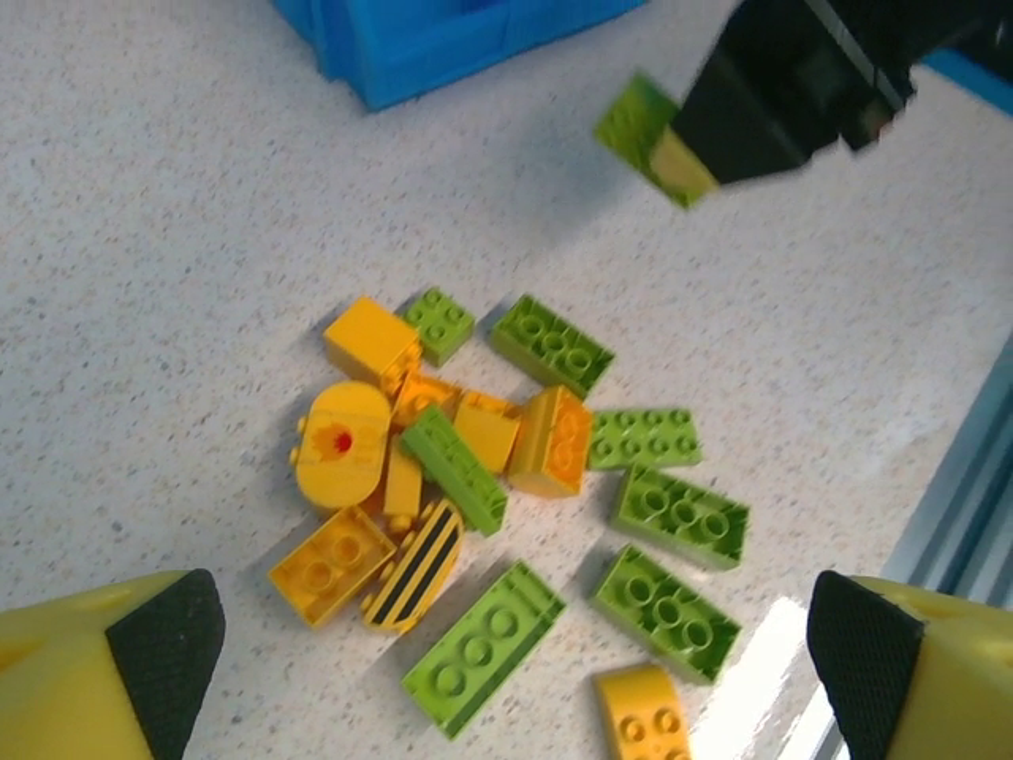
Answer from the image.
In order to be centred horizontally, the orange lego seen at (318, 578) would have to be shifted to the right.
The orange lego seen at (318, 578) reaches the blue plastic bin seen at (396, 48) after moving, by the camera's directions, 0.013 metres right, 0.296 metres up and 0.115 metres forward.
